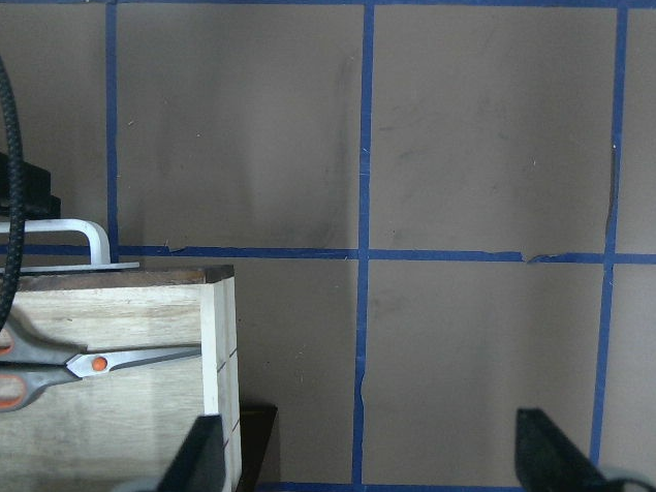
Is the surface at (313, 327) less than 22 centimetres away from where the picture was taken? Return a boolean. false
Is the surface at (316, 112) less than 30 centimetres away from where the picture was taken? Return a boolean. false
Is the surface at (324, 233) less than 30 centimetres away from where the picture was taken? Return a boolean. false
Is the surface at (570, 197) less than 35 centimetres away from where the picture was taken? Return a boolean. false
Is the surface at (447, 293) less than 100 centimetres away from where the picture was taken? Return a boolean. true
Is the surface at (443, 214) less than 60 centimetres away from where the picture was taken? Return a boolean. true
